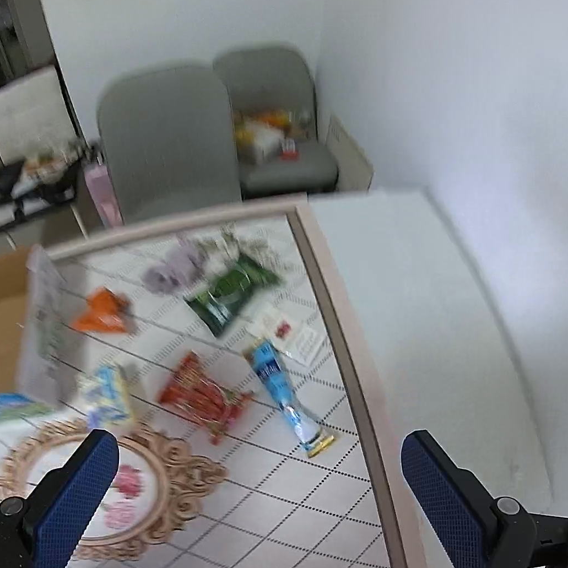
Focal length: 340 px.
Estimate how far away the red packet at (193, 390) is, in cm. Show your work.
True size ≈ 10.6 cm
Edges: (171, 374), (234, 420)
Size in the image = √((234 - 171)² + (420 - 374)²) = 78 px
Distance = focal length · true size / size in the image = 340 · 10.6 / 78 = 46.2 cm
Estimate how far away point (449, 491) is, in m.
0.078
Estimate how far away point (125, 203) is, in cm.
98.1
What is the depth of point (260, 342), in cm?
49.6
